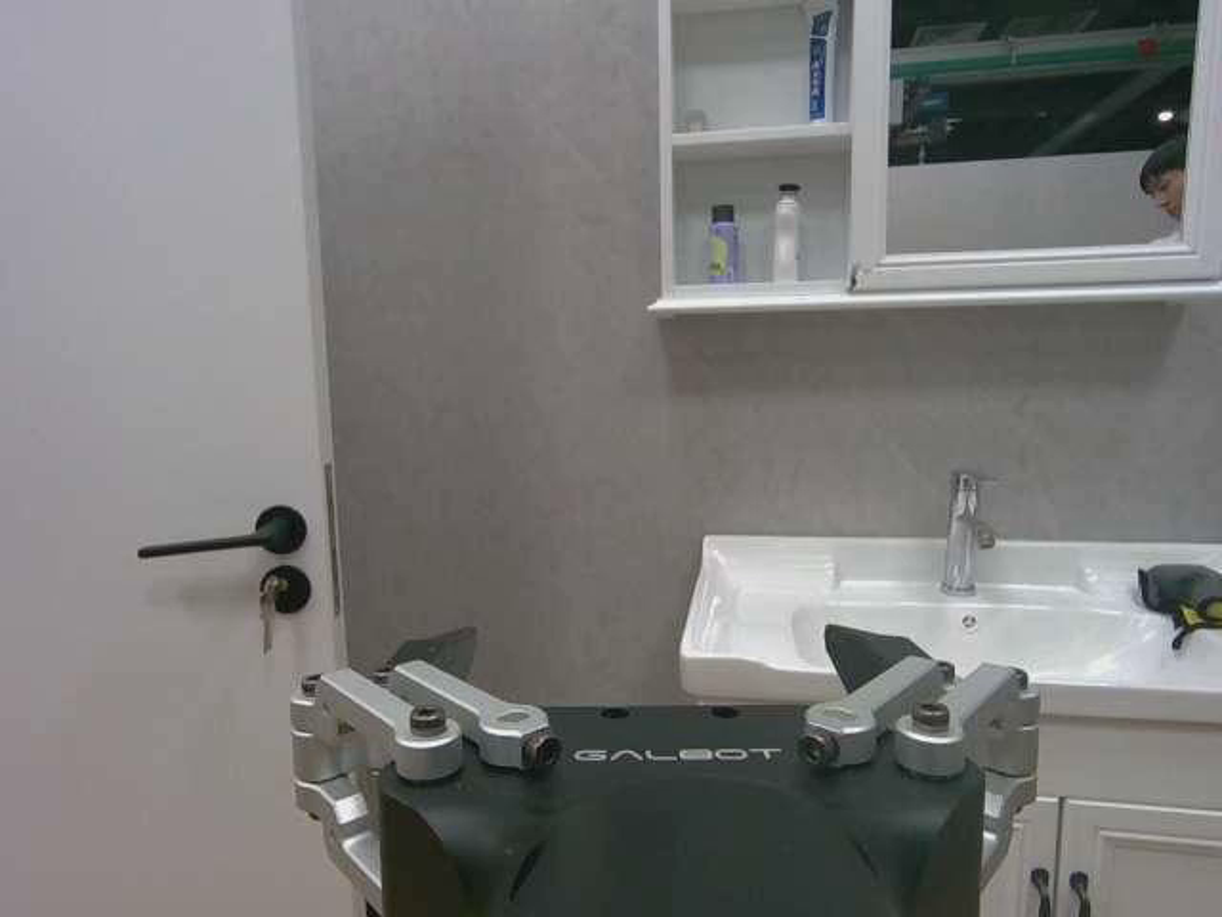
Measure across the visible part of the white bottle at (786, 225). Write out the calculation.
True size ~ 13.6 cm
Edge pixels: (786, 184), (786, 281)
Size in the image = 281 - 184 = 97 px
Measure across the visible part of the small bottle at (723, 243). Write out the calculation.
True size ~ 10.9 cm
Edge pixels: (723, 205), (723, 281)
Size in the image = 281 - 205 = 76 px
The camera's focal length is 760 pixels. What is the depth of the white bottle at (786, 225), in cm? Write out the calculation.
Depth = focal length * true size / size in the image = 760 * 13.6 / 97 = 106.6 cm
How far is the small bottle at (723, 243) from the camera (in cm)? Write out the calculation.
Depth = focal length * true size / size in the image = 760 * 10.9 / 76 = 109.0 cm
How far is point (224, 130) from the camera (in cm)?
69.6
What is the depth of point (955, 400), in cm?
111.4
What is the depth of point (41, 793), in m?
0.775
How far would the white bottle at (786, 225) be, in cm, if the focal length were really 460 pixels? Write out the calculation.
Depth = focal length * true size / size in the image = 460 * 13.6 / 97 = 64.5 cm
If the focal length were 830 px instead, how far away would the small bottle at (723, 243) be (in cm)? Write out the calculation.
Depth = focal length * true size / size in the image = 830 * 10.9 / 76 = 119.0 cm
